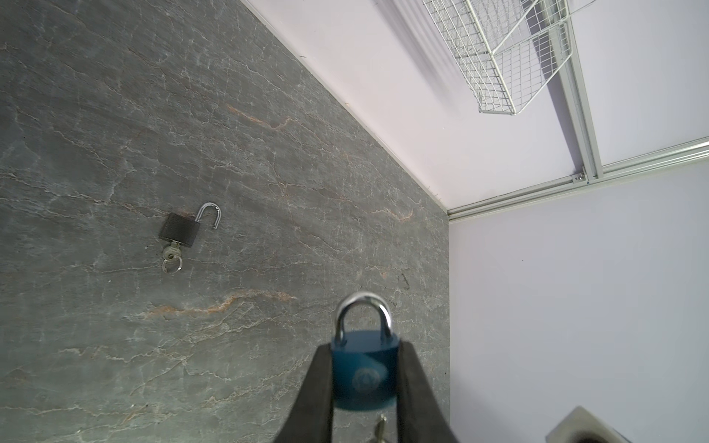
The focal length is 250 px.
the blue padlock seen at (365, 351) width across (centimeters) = 2.3
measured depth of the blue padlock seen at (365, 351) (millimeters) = 87
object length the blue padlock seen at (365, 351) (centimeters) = 4.1
